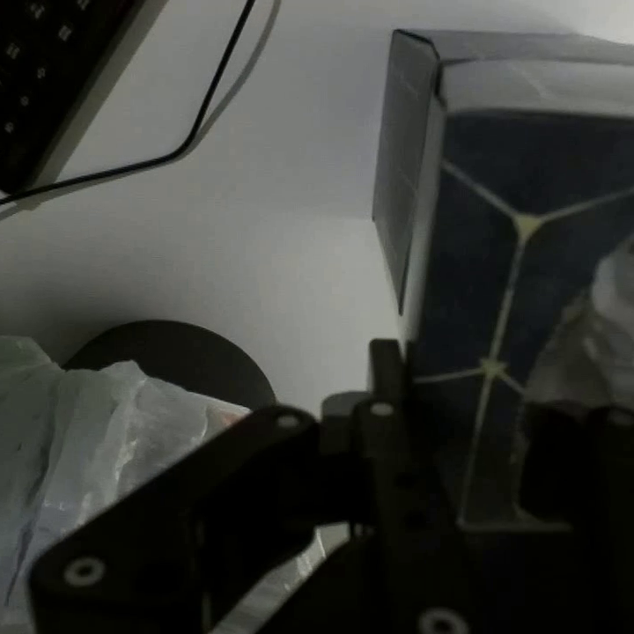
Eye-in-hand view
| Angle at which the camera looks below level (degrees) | 61° |
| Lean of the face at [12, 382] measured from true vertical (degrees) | 5° |
